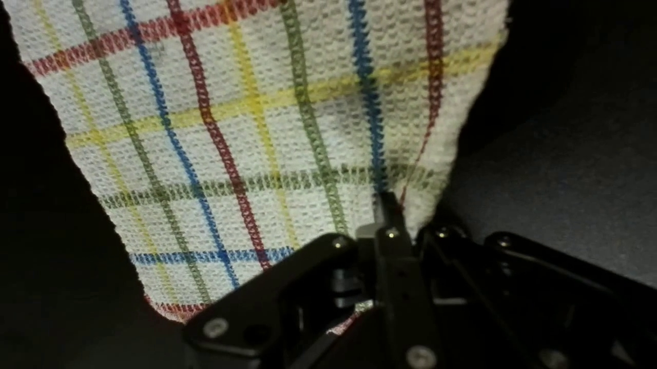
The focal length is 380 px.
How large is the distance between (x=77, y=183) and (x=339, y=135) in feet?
0.65

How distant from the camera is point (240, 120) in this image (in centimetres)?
19.3

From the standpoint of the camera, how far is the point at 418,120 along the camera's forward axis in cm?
16.5

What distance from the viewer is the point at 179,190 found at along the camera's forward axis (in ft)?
0.73

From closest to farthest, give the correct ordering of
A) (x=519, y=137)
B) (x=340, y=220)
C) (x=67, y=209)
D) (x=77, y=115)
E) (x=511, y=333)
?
(x=511, y=333), (x=519, y=137), (x=340, y=220), (x=77, y=115), (x=67, y=209)

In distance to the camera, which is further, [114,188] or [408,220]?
[114,188]

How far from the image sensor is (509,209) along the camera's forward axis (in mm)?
174

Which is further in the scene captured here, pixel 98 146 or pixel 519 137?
pixel 98 146

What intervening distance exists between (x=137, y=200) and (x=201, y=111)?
8.2cm

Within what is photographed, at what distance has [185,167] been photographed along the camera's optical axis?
0.21 metres

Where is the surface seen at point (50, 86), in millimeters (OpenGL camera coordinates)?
(-164, 58, -219)

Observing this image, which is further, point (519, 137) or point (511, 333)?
point (519, 137)

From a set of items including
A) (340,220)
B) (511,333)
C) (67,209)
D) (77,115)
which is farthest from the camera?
(67,209)

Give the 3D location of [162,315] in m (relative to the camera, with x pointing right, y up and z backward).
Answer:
(-0.124, -0.095, -0.275)

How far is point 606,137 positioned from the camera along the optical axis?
0.492 feet

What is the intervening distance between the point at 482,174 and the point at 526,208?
0.03 m

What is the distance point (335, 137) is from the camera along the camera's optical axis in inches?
7.11

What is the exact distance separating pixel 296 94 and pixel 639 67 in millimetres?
135

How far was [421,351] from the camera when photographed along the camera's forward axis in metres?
0.07

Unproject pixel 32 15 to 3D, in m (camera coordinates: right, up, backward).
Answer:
(-0.161, 0.092, -0.202)

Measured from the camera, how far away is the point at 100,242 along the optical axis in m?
0.28

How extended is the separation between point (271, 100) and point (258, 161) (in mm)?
35

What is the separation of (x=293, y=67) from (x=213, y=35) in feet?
0.14
